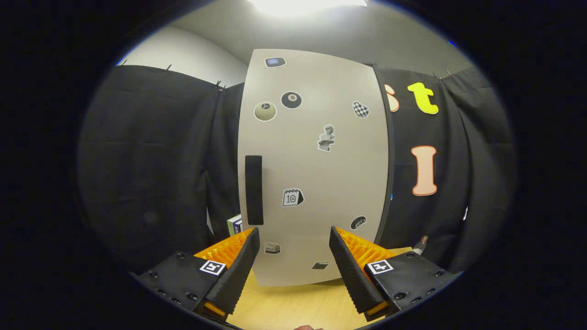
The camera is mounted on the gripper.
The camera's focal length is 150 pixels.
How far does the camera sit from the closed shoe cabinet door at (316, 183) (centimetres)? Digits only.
29.2
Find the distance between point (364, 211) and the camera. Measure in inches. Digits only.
13.0
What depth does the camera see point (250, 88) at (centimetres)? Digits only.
24.5
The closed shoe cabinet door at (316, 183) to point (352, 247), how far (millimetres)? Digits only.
192
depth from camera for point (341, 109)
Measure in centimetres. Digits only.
29.5
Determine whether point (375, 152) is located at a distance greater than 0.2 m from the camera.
yes
